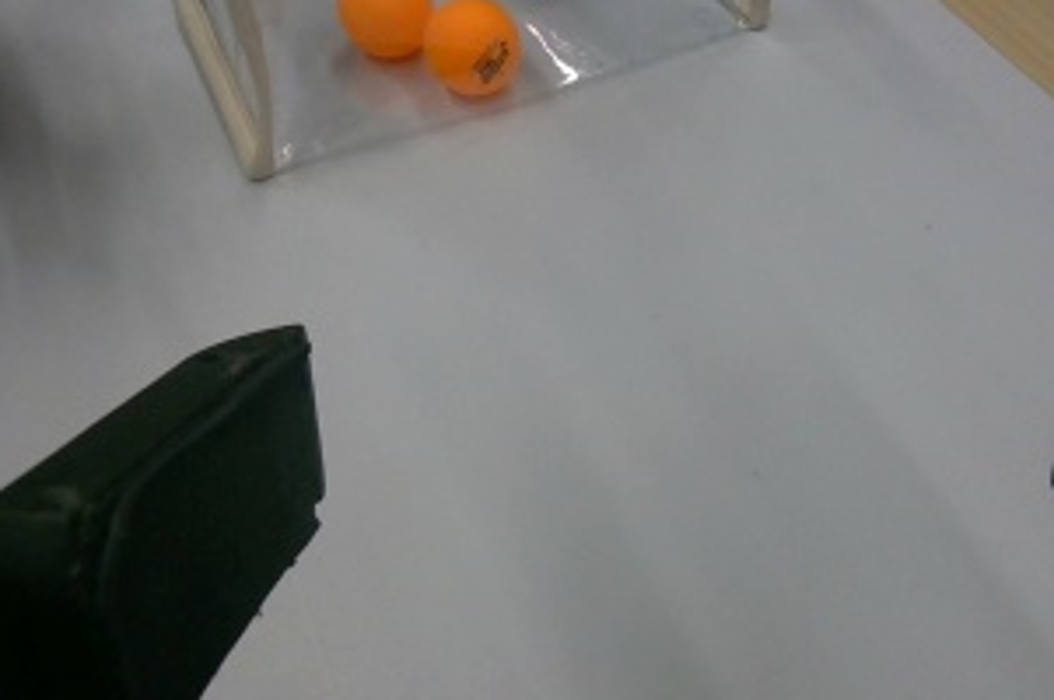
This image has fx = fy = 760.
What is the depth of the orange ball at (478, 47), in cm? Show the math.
True size ≈ 3.9 cm
Endpoints: (425, 47), (519, 47)
Size in the image = 519 - 425 = 94 px
Distance = focal length * true size / size in the image = 760 * 3.9 / 94 = 31.5 cm
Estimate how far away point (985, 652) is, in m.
0.22
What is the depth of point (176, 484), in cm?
6.1
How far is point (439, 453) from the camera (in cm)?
24.5
